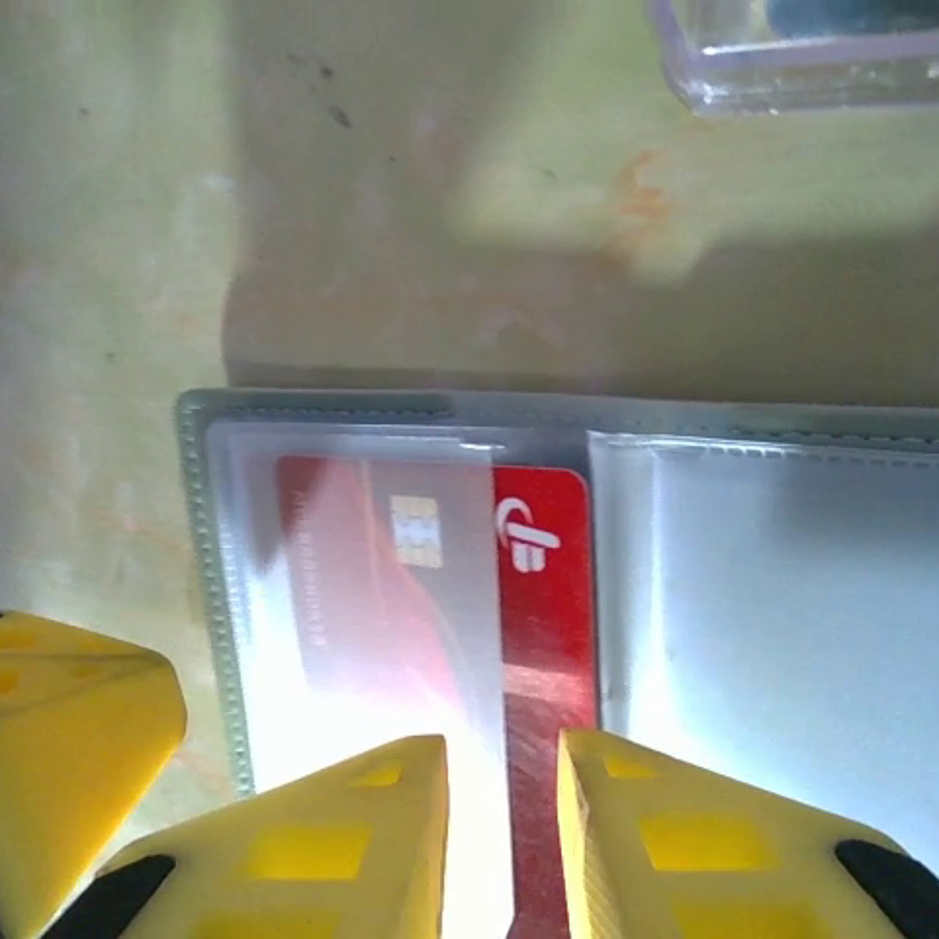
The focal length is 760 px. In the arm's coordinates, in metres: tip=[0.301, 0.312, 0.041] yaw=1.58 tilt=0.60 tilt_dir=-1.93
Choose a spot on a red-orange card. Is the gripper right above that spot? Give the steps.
Red-orange card: pixel (540, 585)
Where the gripper would land: (571, 702)
Error right in the picture: about -0.004 m
Error up in the picture: about 0.017 m
Picture right, in the arm's axes = (cos(yaw), sin(yaw)) = (cos(1.58), sin(1.58)) = (-0.009, 1.000)
Picture up, in the arm's axes = (-sin(yaw), cos(yaw)) = (-1.000, -0.009)
Move = error right * picture right + error up * picture up = -0.004 * (-0.009, 1.000) + 0.017 * (-1.000, -0.009) = (-0.017, -0.004) m
Target = tip + move = (0.301, 0.312) + (-0.017, -0.004) = (0.284, 0.308) m
Distance to move = sqrt((-0.017)^2 + (-0.004)^2) = 0.017 m
Lined up (within 0.02 m)? 0.017 < 0.02, so yes
